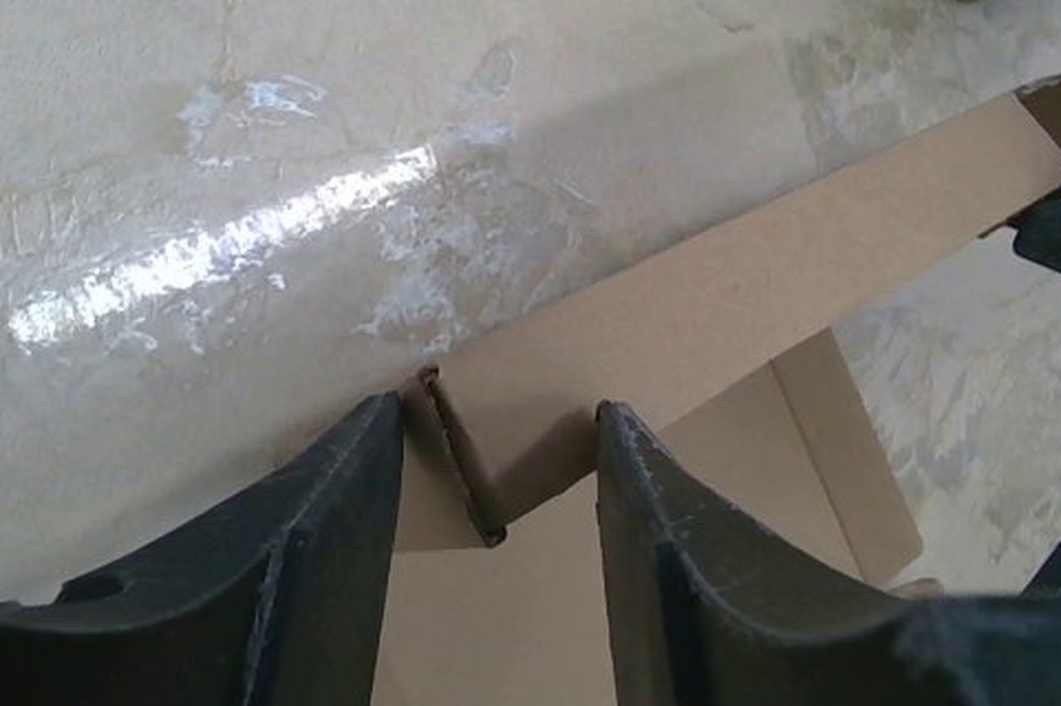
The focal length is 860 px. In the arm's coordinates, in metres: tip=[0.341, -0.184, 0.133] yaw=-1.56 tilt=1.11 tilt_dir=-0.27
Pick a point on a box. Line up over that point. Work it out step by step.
Box: at (493, 698)
Spot straight below the gripper: (496, 416)
Gap right in the picture ≈ 0.065 m
Gap up in the picture ≈ -0.085 m
Picture right, in the arm's axes = (cos(yaw), sin(yaw)) = (cos(-1.56), sin(-1.56)) = (0.011, -1.000)
Picture up, in the arm's axes = (-sin(yaw), cos(yaw)) = (1.000, 0.011)
Move = gap right * picture right + gap up * picture up = 0.065 * (0.011, -1.000) + (-0.085) * (1.000, 0.011) = (-0.084, -0.066) m
Target = tip + move = (0.341, -0.184) + (-0.084, -0.066) = (0.257, -0.250) m
Distance to move = sqrt((-0.084)^2 + (-0.066)^2) = 0.107 m
Lined up already (within 0.02 m)? 0.107 >= 0.02, so no
